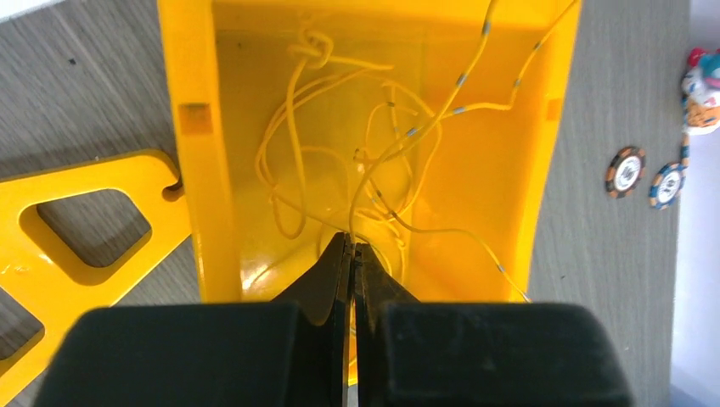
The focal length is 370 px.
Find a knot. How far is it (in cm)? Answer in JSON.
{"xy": [316, 44], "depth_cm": 15.7}
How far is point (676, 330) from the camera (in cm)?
41.0
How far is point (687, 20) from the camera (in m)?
0.25
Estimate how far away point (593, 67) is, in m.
0.23
